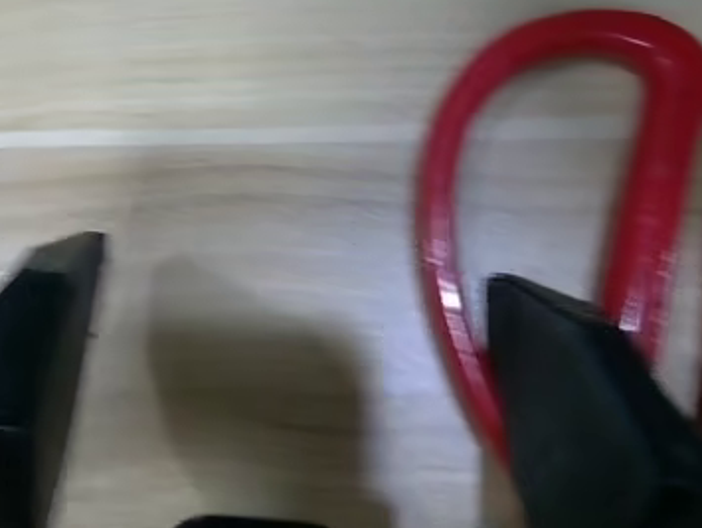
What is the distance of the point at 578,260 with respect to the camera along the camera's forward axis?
0.127 metres

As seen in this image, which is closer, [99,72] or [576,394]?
[576,394]

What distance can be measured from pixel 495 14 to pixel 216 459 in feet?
0.274

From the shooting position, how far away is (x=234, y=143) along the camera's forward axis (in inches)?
4.96

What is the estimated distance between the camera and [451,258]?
0.120 metres

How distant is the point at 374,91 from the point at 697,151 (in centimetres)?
5.0

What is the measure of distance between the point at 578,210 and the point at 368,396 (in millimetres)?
45

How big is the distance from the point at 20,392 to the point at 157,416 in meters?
0.050

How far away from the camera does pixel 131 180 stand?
0.412 feet

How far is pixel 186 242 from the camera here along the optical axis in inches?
4.87

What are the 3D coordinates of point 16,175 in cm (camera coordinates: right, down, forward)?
(-5.7, -1.5, 12.6)

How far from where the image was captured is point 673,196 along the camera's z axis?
0.122 m

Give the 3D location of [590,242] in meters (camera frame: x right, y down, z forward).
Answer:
(0.037, -0.004, 0.127)

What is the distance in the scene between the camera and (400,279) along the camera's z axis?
12.2 centimetres

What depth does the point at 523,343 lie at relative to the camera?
10.1cm

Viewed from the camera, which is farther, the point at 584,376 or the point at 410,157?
the point at 410,157

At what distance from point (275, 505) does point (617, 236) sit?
0.067m

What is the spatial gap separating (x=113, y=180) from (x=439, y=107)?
0.179ft

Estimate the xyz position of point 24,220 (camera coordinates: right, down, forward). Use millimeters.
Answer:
(-55, -7, 125)

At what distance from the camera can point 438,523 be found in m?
0.117
